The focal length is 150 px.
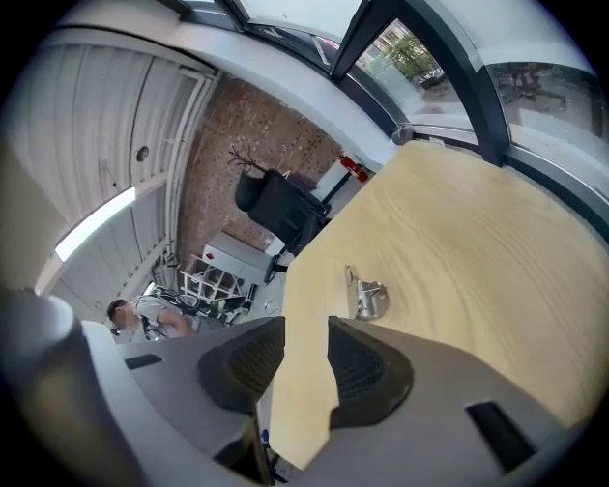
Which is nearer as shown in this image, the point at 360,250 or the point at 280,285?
the point at 360,250

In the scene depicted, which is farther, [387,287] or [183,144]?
[183,144]

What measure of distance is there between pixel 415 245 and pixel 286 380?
40.7cm

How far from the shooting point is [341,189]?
2.30 meters

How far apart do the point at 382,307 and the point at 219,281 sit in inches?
162.30

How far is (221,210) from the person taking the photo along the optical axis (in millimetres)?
2698

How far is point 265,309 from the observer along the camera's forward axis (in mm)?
2671

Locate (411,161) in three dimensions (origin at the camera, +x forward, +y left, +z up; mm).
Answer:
(266, -243, 188)

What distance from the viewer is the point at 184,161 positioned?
1.93 m

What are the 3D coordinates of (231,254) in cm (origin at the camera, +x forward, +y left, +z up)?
(272.6, 144.5, -21.8)

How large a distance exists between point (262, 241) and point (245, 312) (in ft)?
6.42

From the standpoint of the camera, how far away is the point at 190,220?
279.5 centimetres

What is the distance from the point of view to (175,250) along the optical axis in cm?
322.7

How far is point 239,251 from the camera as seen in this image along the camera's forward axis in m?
2.91

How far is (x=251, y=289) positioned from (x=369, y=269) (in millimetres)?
3924

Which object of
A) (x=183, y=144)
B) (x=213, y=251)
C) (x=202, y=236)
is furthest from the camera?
(x=202, y=236)

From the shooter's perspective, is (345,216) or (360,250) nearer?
(360,250)

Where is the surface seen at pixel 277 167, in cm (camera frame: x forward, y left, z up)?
(223.3, 43.7, 124.6)

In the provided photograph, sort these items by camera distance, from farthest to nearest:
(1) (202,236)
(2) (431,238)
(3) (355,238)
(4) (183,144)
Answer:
1. (1) (202,236)
2. (4) (183,144)
3. (3) (355,238)
4. (2) (431,238)

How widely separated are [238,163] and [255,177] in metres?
1.77

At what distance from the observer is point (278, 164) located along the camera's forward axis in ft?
7.23

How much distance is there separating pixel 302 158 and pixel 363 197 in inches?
85.51

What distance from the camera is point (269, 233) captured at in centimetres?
304.9
